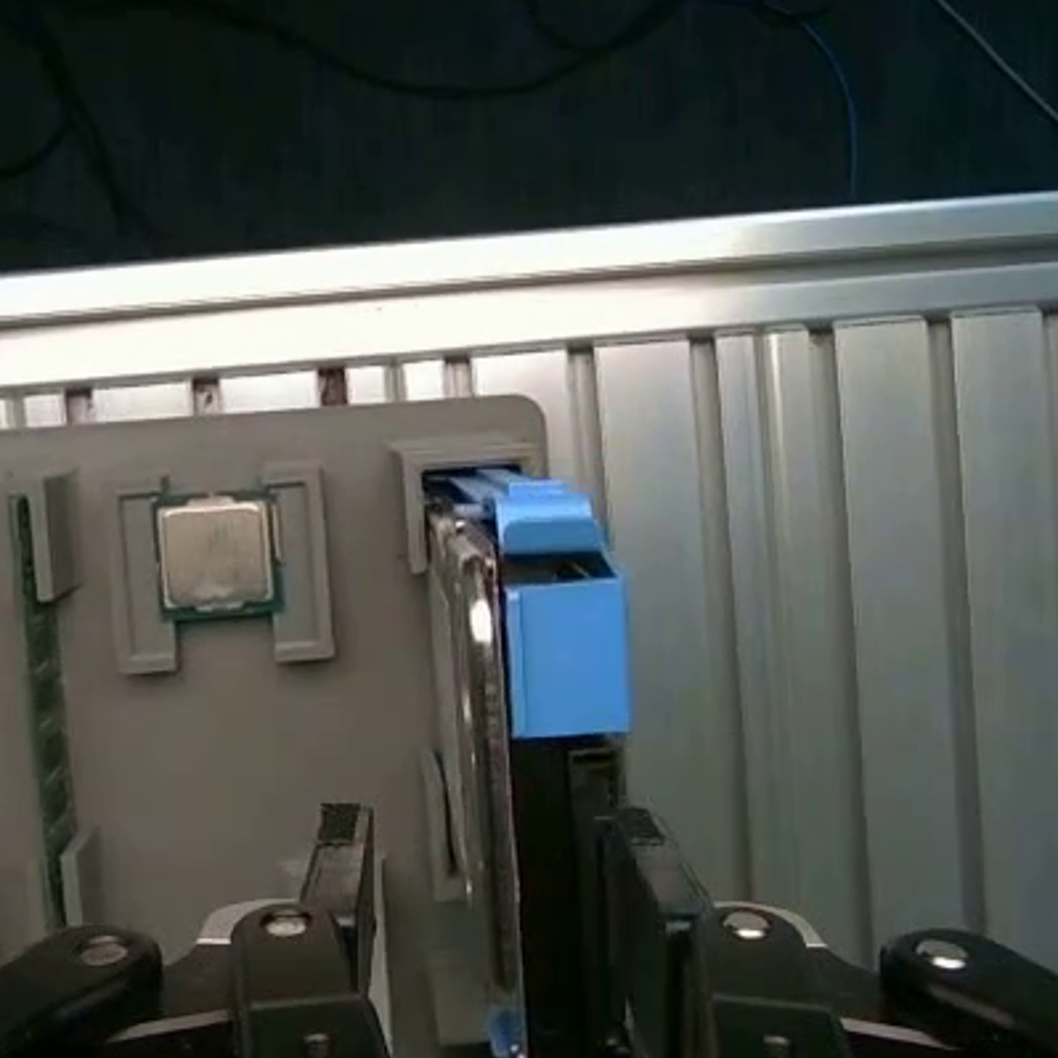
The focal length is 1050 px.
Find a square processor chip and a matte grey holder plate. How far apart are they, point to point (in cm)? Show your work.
Square processor chip: at (216, 555), depth ≈ 31.3 cm
Matte grey holder plate: at (348, 727), depth ≈ 32.7 cm
Difference across the image ≈ 6.7 cm
Depth difference = 32.7 - 31.3 = 1.4 cm
Distance = √(difference across the image² + depth difference²) = √(6.7² + 1.4²) = 6.8 cm
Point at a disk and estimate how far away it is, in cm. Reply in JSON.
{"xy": [529, 648], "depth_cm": 17.7}
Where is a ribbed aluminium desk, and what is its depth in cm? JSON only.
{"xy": [902, 677], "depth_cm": 34.6}
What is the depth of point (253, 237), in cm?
115.1
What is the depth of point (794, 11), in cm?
118.9
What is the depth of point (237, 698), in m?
0.325
